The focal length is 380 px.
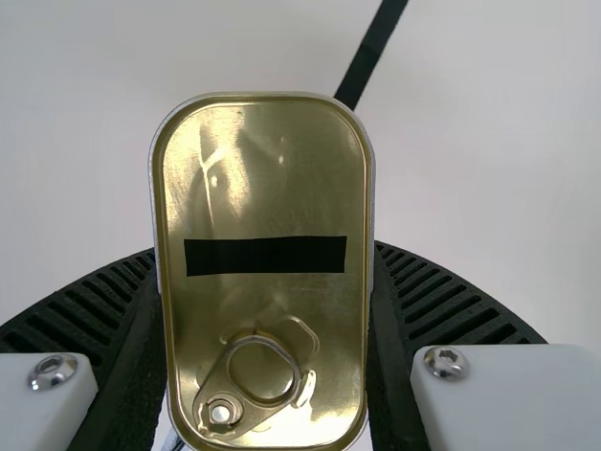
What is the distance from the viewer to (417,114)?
300mm

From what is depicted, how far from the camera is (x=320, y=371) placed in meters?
0.095

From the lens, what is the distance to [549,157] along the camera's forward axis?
32.0cm

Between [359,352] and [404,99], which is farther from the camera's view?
[404,99]

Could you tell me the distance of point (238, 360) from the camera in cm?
9.4

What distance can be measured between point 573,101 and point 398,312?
345 mm

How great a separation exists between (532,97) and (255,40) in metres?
0.235

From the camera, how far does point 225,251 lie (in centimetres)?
9.2

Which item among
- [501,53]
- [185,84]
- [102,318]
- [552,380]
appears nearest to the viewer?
[552,380]

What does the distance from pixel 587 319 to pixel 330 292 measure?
0.342 metres

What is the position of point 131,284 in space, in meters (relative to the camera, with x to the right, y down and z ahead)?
(-0.043, 0.015, 0.095)

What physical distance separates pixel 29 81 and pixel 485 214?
356 mm

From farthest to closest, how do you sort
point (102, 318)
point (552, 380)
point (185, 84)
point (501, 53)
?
point (501, 53) → point (185, 84) → point (102, 318) → point (552, 380)

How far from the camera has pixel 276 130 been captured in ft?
0.289

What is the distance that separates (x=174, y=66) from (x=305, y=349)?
24.7cm

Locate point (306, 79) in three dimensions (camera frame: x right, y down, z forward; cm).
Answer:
(0.5, -11.1, 28.6)

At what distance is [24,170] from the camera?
0.255 m

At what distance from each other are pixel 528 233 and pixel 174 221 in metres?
0.318

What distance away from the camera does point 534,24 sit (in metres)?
0.317

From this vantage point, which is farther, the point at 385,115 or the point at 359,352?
the point at 385,115

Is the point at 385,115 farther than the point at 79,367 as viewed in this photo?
Yes

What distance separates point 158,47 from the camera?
26.9 centimetres

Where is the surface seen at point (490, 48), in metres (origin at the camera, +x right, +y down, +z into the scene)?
(0.158, -0.147, 0.311)
